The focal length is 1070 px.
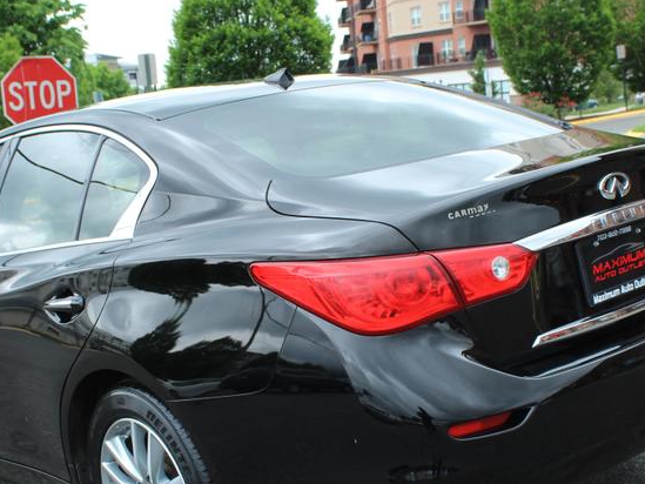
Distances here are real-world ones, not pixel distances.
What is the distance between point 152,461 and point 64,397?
0.47m

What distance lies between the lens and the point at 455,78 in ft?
257

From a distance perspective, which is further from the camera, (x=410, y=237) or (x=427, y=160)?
(x=427, y=160)

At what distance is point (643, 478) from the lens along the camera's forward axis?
13.3 ft

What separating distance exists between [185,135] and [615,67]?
57.9 meters

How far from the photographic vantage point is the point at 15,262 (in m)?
3.92

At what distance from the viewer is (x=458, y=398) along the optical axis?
8.84 feet

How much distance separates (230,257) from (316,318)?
0.38 m

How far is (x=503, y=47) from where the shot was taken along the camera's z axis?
49.7 m

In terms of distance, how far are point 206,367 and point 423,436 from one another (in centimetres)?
67

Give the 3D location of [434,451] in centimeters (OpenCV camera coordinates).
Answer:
(28, 53, 270)

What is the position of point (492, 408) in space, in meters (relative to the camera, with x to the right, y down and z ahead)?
(0.43, 0.42, 2.71)

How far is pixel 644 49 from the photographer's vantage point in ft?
186

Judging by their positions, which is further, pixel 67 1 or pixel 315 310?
pixel 67 1

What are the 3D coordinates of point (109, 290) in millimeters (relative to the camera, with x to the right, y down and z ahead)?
(-670, 153, 3356)

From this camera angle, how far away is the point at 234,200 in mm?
3209

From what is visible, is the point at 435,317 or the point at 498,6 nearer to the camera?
the point at 435,317

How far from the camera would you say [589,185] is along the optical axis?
10.0 ft

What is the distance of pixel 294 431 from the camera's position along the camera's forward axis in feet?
9.30

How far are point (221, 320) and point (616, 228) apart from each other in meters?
1.16

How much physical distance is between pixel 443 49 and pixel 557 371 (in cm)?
7900

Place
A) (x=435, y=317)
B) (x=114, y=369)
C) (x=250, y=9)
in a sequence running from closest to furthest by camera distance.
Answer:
(x=435, y=317), (x=114, y=369), (x=250, y=9)

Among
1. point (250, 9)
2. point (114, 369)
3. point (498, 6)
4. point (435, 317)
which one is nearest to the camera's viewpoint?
point (435, 317)
